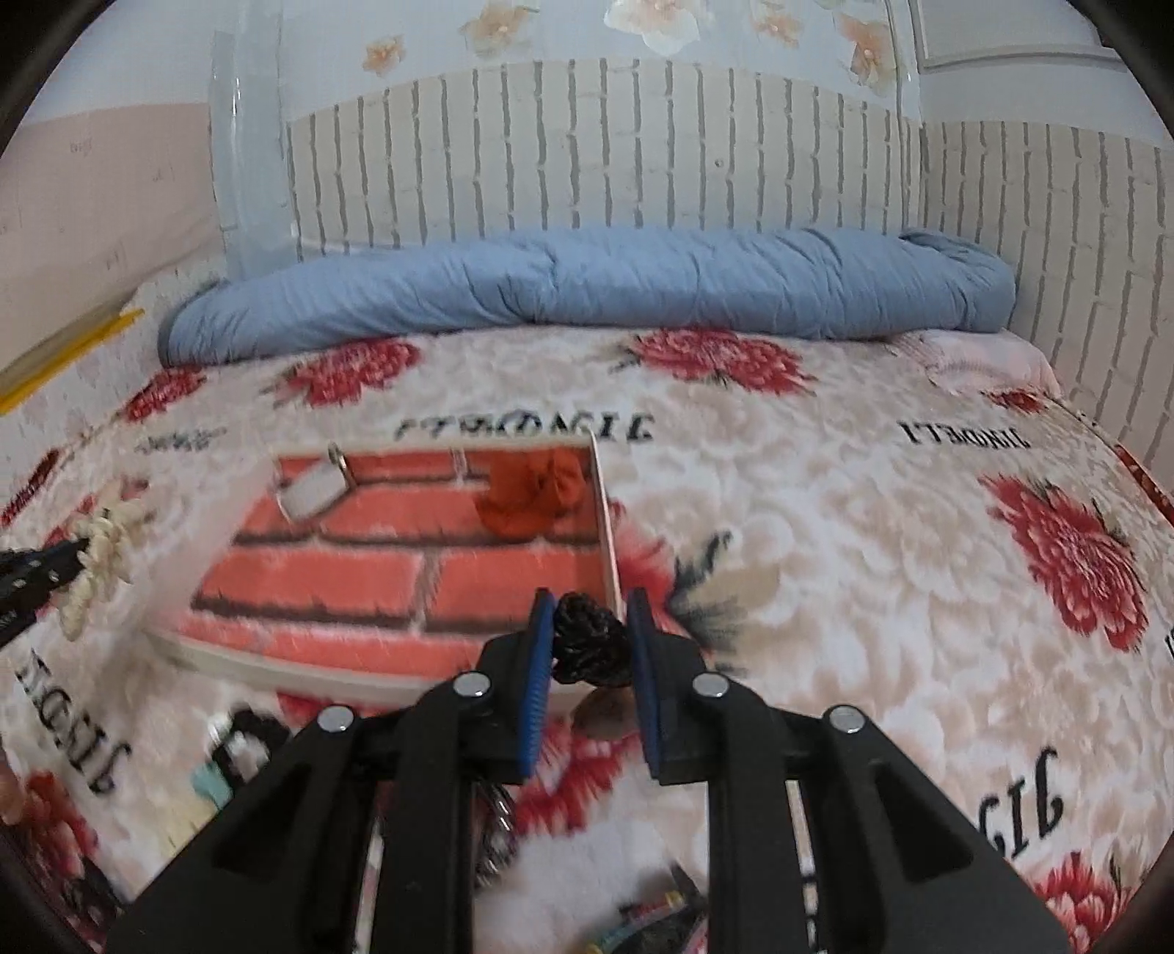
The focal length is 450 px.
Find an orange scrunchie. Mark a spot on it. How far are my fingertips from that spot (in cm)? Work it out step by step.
Where the fingertips would meet: at (592, 606), depth ≈ 12.9 cm
Orange scrunchie: at (536, 488), depth ≈ 30.2 cm
Ahead = object depth − fingertip depth = 30.2 − 12.9 = 17.3 cm
Right of the fingertips ≈ -3.6 cm
Down from the fingertips ≈ -3.2 cm
Straight-line distance = √(ahead² + right² + down²) = √(17.3² + (-3.6)² + (-3.2)²) = 18.0 cm
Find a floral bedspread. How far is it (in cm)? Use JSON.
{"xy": [960, 568], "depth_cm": 26.7}
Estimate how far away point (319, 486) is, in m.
0.323
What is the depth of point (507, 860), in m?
0.142
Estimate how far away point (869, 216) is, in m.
0.933
